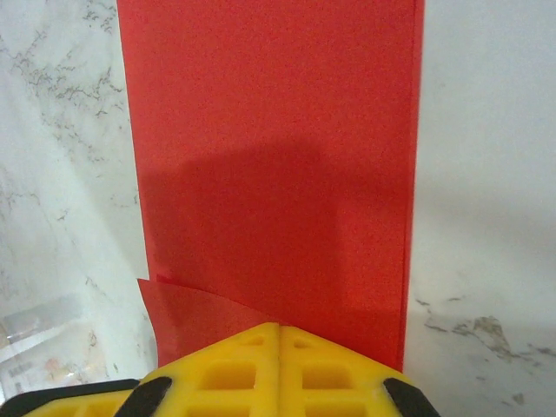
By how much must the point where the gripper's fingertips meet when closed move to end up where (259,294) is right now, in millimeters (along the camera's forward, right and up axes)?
(4, -6, 12)

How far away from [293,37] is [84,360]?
8.78 inches

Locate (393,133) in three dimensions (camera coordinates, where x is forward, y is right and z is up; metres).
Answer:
(0.065, 0.022, 0.015)

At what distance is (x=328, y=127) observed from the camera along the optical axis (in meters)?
0.074

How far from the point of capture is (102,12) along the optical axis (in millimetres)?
125

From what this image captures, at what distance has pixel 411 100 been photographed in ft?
0.204

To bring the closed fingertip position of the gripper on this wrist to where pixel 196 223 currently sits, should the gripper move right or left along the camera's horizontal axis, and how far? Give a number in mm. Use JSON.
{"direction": "left", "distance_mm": 27}

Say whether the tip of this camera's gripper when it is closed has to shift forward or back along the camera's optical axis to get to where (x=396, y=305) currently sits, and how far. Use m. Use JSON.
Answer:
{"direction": "back", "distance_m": 0.022}

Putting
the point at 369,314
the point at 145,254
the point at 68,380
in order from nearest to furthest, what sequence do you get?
the point at 369,314 < the point at 145,254 < the point at 68,380

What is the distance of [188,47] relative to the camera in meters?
0.097

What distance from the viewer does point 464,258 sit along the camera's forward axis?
0.062m

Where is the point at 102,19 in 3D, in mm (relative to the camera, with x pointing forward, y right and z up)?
(126, -65, 72)

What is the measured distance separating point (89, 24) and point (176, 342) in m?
0.129

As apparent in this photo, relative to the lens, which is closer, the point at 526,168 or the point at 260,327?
the point at 526,168

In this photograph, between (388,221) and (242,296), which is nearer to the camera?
(388,221)

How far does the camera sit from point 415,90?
0.202 ft

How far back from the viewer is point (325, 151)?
0.075 meters

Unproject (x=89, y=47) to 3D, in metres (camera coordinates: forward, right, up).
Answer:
(0.136, -0.076, 0.066)

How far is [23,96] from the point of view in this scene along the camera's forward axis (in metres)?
0.195

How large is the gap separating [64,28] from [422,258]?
0.170 m

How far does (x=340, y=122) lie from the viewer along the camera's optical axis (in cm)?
7.1

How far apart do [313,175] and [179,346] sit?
9.2 cm

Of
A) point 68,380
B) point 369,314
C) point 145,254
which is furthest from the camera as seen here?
point 68,380

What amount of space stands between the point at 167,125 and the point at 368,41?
7.0 cm

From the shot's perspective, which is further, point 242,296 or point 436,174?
point 242,296

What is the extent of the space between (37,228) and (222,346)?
0.674 feet

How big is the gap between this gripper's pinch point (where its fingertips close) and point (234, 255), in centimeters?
2.8
